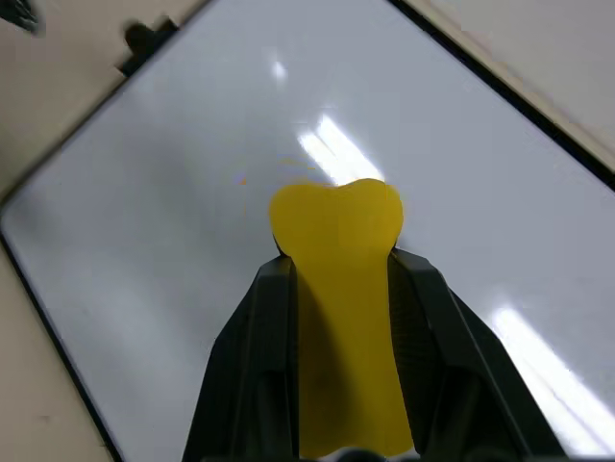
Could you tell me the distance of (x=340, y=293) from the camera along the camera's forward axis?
0.096 m

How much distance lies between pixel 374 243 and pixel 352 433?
4.6 centimetres

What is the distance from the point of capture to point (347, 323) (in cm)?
9.4

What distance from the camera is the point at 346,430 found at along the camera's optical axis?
0.293ft

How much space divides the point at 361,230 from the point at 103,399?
134 millimetres

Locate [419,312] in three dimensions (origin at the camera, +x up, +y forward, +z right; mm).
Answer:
(-15, 71, 22)

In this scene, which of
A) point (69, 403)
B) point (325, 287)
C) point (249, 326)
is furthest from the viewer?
point (69, 403)

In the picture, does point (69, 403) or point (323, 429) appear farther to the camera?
point (69, 403)

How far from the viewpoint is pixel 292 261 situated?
0.096 meters

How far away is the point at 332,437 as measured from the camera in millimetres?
89

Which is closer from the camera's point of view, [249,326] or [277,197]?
[249,326]

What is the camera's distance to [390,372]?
3.61 inches

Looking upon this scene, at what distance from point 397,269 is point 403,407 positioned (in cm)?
3.3

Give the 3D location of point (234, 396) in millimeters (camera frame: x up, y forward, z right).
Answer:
(-26, 60, -11)

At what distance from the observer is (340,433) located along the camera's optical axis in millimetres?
89

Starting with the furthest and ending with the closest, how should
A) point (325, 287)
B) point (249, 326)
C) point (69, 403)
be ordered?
point (69, 403)
point (325, 287)
point (249, 326)

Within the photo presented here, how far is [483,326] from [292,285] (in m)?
0.040

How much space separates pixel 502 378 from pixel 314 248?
2.01 inches

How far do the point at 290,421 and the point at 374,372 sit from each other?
0.107ft

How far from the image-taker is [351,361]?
0.093 m

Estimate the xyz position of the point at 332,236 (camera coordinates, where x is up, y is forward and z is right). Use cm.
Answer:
(-0.1, 9.9, 0.8)

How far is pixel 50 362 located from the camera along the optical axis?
0.159m
